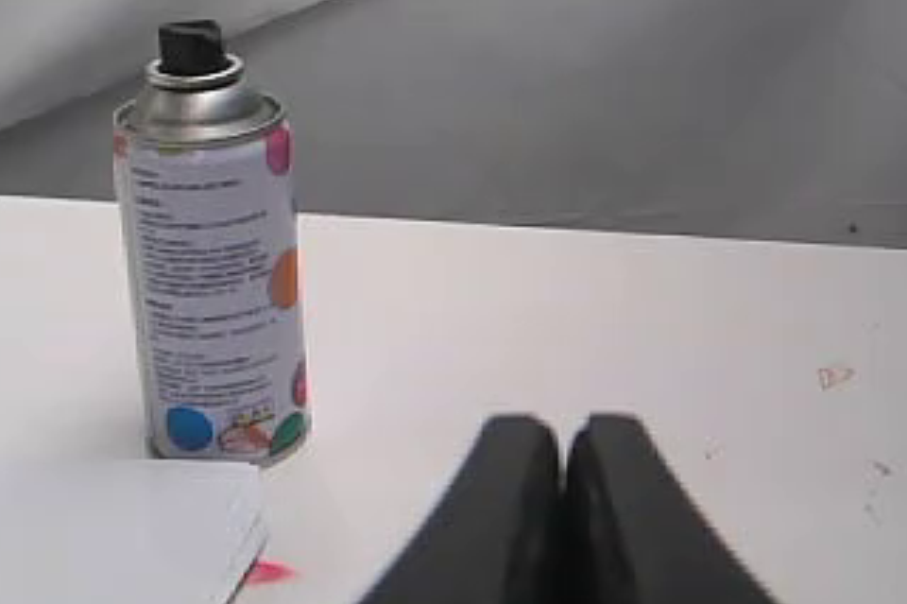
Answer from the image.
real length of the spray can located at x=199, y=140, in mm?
My estimate is 157 mm.
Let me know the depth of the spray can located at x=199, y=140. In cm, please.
46.7 cm.
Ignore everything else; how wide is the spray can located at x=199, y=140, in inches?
I'd put it at 2.3 in.
